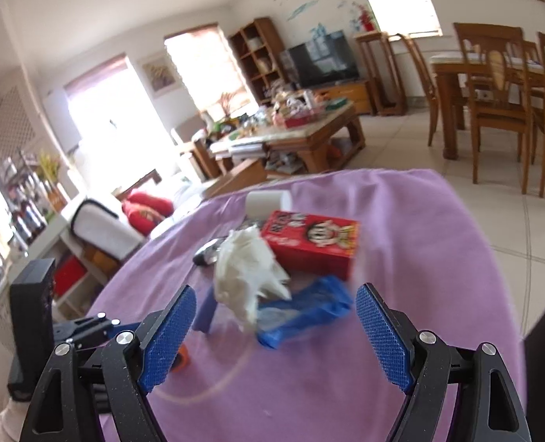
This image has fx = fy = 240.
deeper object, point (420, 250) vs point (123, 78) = point (123, 78)
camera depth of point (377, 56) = 234.9 cm
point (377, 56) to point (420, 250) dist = 326.7 cm
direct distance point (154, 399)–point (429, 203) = 35.3 cm
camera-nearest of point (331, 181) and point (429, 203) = point (429, 203)
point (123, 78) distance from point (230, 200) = 359.4 cm
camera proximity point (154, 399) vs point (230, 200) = point (154, 399)
